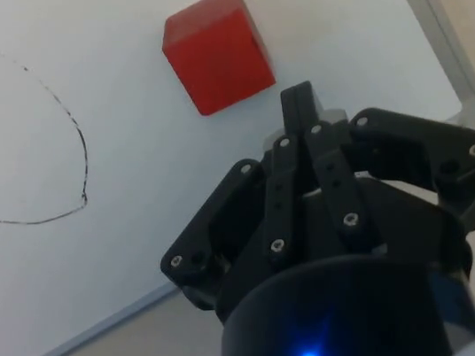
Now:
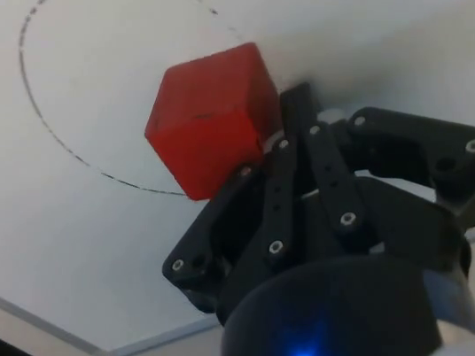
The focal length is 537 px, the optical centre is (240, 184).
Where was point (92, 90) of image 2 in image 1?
out of view
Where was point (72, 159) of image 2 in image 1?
out of view
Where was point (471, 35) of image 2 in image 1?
hidden
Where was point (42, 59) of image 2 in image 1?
out of view
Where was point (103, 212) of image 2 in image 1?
out of view
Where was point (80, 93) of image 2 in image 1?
out of view
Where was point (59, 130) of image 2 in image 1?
out of view
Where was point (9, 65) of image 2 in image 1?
out of view
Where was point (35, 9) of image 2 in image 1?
out of view
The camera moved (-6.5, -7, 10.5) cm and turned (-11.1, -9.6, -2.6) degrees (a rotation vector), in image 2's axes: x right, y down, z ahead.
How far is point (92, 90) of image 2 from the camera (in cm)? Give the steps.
Match in image 1: out of view, so can't triangulate
Depth ≈ 28.4 cm
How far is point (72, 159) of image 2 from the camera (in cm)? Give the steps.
Match in image 1: out of view, so can't triangulate
Depth ≈ 32.7 cm
